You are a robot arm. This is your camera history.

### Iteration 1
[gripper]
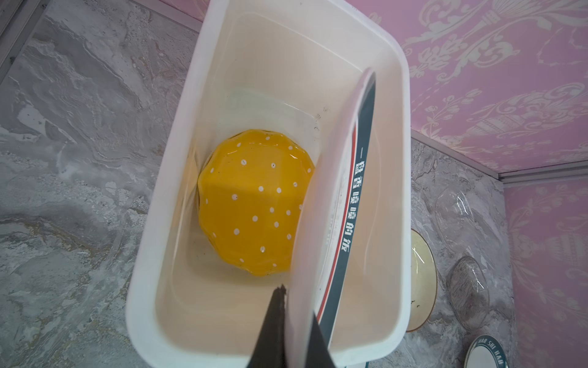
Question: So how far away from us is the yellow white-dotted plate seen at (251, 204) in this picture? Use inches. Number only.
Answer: 11.4

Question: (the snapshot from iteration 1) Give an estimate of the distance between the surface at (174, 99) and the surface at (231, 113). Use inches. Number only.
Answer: 3.3

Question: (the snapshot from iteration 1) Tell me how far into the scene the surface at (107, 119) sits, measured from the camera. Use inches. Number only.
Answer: 10.8


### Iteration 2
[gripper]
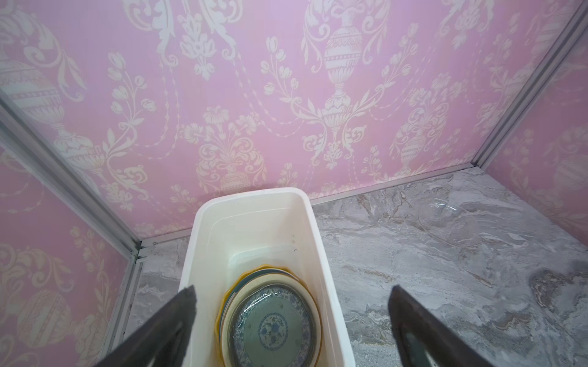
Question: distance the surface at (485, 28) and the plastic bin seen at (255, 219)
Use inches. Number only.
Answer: 26.2

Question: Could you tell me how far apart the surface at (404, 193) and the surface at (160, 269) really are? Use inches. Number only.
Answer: 29.0

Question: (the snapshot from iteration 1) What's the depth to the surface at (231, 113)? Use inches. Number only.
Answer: 13.3

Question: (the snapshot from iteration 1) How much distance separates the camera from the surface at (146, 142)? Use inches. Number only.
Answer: 11.4


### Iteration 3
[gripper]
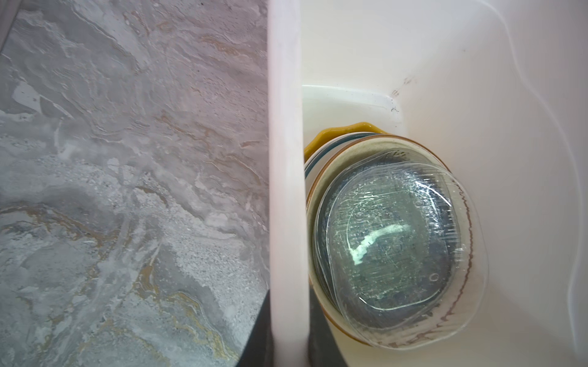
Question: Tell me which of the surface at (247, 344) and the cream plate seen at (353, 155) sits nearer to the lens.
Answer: surface at (247, 344)

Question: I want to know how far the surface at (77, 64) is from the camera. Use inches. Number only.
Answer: 9.2

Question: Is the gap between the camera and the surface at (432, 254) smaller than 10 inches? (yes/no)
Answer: yes

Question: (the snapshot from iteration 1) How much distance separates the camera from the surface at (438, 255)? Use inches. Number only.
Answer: 19.4

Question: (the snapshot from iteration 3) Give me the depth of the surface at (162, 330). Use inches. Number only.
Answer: 8.2

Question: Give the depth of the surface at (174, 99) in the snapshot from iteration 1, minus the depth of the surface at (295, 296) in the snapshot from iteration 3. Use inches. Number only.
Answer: 9.7

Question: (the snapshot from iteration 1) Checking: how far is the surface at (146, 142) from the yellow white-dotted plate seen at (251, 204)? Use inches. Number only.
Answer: 6.6

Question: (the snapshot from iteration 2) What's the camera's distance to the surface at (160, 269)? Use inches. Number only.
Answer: 20.6

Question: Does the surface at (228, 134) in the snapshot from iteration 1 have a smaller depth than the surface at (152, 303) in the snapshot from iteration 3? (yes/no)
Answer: no

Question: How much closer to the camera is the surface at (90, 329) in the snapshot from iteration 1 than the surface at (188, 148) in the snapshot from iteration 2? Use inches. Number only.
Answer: 9.1

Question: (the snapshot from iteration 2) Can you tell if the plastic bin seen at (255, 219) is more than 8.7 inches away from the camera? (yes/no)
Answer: yes

